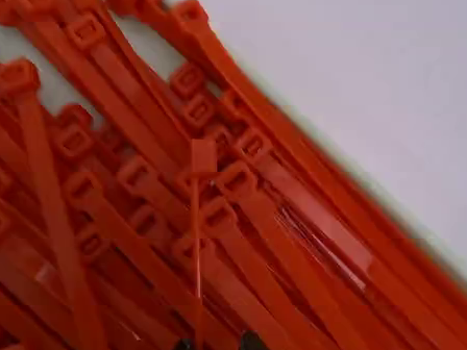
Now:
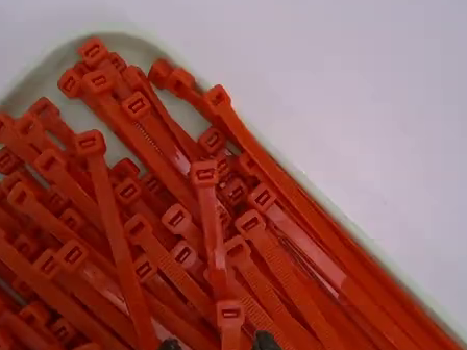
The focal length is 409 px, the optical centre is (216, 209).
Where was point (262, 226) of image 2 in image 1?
[252, 184]
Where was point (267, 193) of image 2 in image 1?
[258, 139]
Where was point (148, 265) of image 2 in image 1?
[97, 238]
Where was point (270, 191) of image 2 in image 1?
[262, 136]
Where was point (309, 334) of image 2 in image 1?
[320, 333]
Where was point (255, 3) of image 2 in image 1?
out of view
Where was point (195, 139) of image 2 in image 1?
[165, 78]
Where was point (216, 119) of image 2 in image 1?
[188, 42]
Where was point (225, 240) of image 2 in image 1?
[203, 203]
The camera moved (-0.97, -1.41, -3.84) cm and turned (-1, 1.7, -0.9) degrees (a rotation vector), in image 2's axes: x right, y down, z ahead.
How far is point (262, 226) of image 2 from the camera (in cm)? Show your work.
Same point in image 1: (252, 184)
Lens distortion: small
With the camera's turn undone = (252, 184) rotated by (1, -1.7, 0.9) degrees = (240, 177)
Shift in y = 177 - 226 = -49 px
Pixels from centre = 177 - 209 = -32 px
Depth = (focal length × move down - pixels from centre × move ahead) / shift = (409 × (-1.41) - (-32) × (-3.84)) / (-49) = (-576.69 - 122.88) / (-49) = -699.57 / (-49) = 14.3 cm
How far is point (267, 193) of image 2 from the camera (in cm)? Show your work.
Same point in image 1: (258, 139)
Lens distortion: small
With the camera's turn undone = (258, 139) rotated by (1, -1.7, 0.9) degrees = (247, 132)
Shift in y = 132 - 193 = -61 px
Pixels from centre = 132 - 209 = -77 px
Depth = (focal length × move down - pixels from centre × move ahead) / shift = (409 × (-1.41) - (-77) × (-3.84)) / (-61) = (-576.69 - 295.68) / (-61) = -872.37 / (-61) = 14.3 cm
